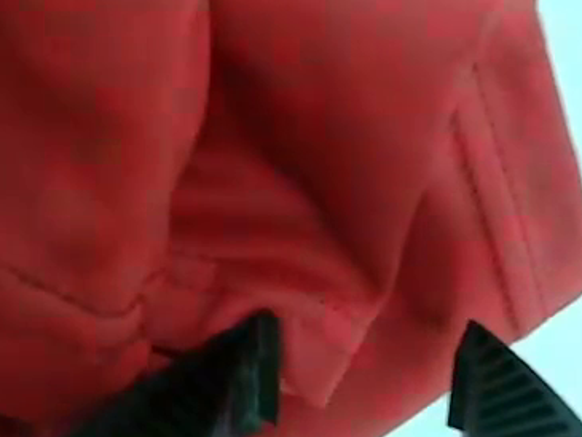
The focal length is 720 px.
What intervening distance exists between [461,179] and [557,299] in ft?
0.10

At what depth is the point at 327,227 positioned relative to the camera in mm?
119

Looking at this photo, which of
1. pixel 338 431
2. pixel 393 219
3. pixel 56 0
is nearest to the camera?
pixel 56 0

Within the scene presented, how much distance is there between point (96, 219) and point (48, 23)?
0.091ft

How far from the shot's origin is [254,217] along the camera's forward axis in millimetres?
120

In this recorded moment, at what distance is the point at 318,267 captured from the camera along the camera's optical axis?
0.12 m

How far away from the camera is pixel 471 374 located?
0.359 feet

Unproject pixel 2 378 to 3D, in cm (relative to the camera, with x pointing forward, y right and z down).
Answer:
(11.6, -4.6, 2.6)

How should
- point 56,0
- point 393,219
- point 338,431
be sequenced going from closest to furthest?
point 56,0 → point 393,219 → point 338,431

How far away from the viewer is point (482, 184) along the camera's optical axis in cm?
11.3

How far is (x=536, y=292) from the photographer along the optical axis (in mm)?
122

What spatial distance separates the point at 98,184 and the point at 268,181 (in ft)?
0.09

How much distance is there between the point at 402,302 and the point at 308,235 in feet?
0.07

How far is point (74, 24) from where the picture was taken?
9.0cm

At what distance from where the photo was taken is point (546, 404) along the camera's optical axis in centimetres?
10.1

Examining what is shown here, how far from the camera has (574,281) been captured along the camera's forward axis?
0.12 metres

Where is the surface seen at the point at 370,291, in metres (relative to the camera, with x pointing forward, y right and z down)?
(0.122, 0.014, 0.012)

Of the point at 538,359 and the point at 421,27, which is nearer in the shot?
the point at 421,27

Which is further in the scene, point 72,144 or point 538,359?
point 538,359

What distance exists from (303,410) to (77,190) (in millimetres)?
61

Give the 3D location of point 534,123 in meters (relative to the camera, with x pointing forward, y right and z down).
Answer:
(0.112, 0.038, -0.015)

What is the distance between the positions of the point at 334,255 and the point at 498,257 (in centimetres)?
2.7

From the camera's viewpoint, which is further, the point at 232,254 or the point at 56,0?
the point at 232,254
